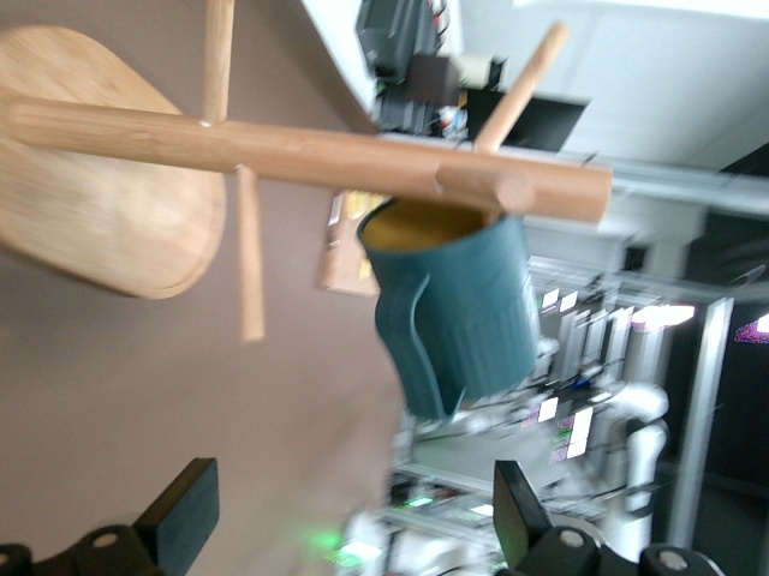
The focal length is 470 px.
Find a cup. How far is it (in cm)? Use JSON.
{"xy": [463, 312], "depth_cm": 20.7}
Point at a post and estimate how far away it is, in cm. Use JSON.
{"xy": [300, 144], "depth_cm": 19.8}
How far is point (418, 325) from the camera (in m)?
0.220
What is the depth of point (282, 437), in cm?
69.8
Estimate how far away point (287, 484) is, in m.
0.756
